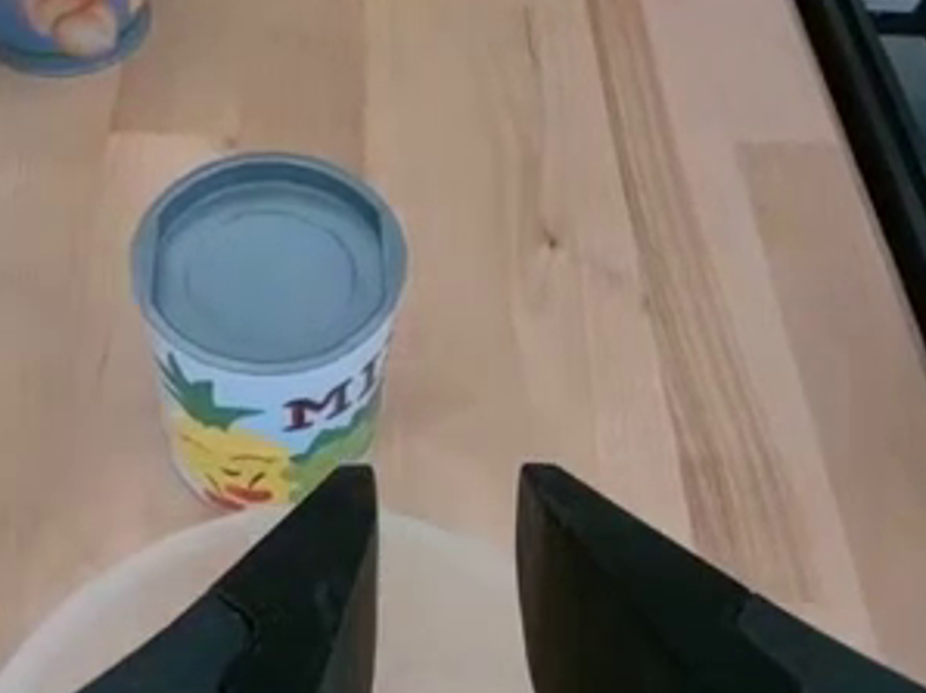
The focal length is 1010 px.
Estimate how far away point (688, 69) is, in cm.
40.5
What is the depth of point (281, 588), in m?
0.075
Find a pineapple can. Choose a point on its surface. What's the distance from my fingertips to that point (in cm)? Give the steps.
Where the fingertips would meet: at (442, 503), depth ~ 11.0 cm
Pineapple can: at (265, 243), depth ~ 24.0 cm
Ahead = object depth - fingertip depth = 24.0 - 11.0 = 13.0 cm
Right of the fingertips ~ -3.0 cm
Down from the fingertips ~ -3.9 cm
Straight-line distance = sqrt(ahead**2 + right**2 + down**2) = sqrt(13.0**2 + (-3.0)**2 + (-3.9)**2) = 13.9 cm
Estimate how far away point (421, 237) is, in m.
0.348
